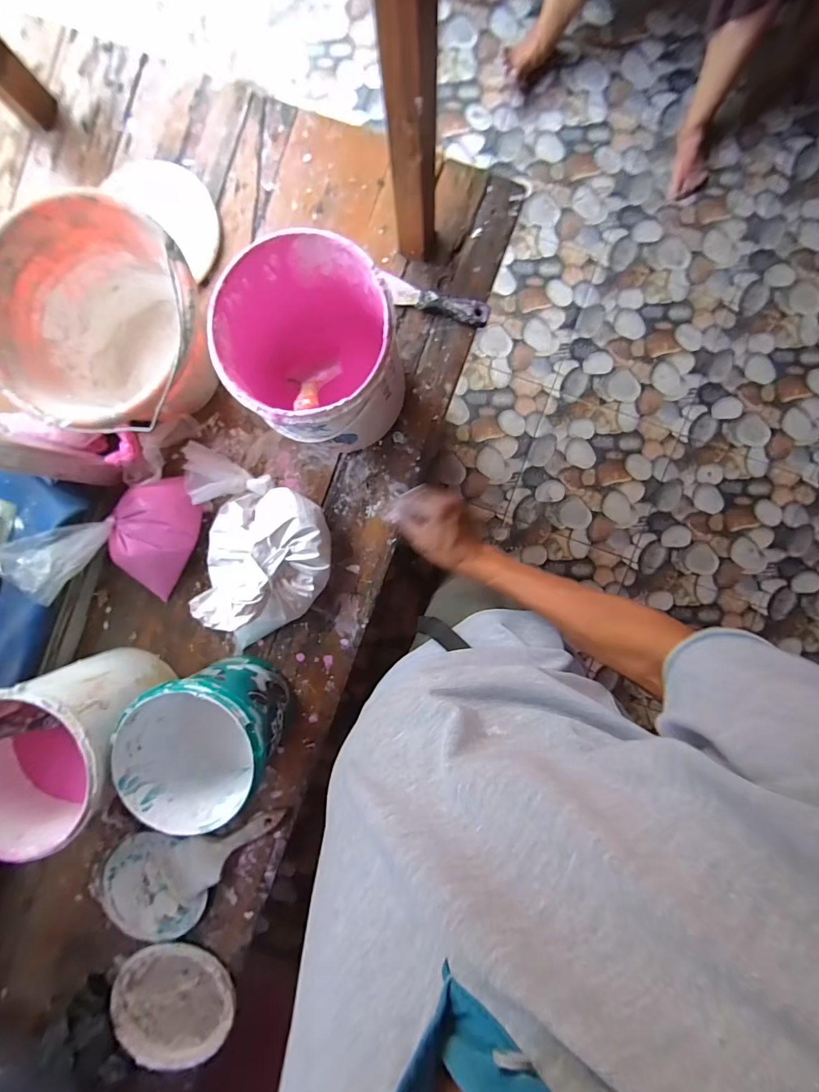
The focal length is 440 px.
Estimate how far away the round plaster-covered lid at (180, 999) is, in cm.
65.3
